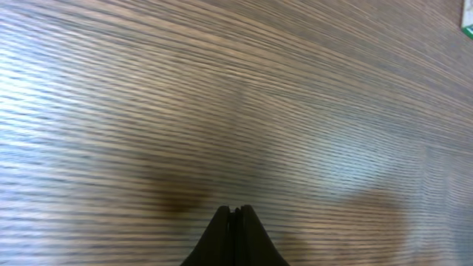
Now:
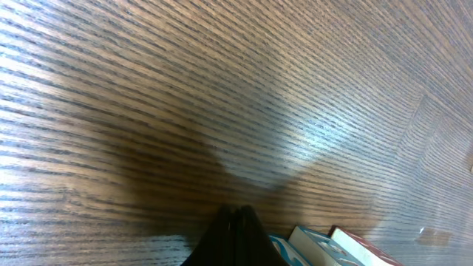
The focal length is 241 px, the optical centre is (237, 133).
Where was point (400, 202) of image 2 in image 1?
[444, 240]
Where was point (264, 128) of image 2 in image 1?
[315, 210]
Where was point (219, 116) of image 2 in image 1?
[285, 210]
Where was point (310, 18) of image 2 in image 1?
[326, 130]
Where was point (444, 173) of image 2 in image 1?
out of view
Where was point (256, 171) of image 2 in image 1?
[316, 242]
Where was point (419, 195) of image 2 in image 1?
[460, 229]
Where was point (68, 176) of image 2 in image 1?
out of view
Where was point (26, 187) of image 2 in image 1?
out of view
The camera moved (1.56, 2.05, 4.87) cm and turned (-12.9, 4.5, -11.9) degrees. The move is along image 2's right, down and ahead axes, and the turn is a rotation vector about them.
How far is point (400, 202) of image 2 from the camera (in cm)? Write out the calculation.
Match in image 1: (444, 240)
Lens distortion: small
Corrected for the turn = (444, 240) rotated by (12.9, -4.5, 11.9) degrees = (381, 209)
Disparity in x = 381 - 400 = -19 px
Pixels from centre = 381 - 237 = 144 px
Depth = (focal length * move right - pixels from centre * move ahead) / disparity = (241 * 1.56 - 144 * 4.87) / (-19) = (375.96 - 701.28) / (-19) = -325.32 / (-19) = 17.1 cm
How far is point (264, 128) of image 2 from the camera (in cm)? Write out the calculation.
Match in image 1: (315, 210)
Lens distortion: small
Corrected for the turn = (315, 210) rotated by (12.9, -4.5, 11.9) degrees = (281, 164)
Disparity in y = 164 - 128 = 36 px
Pixels from centre = 164 - 133 = 31 px
Depth = (focal length * move down - pixels from centre * move ahead) / disparity = (241 * 2.05 - 31 * 4.87) / 36 = (494.05 - 150.97) / 36 = 343.08 / 36 = 9.5 cm
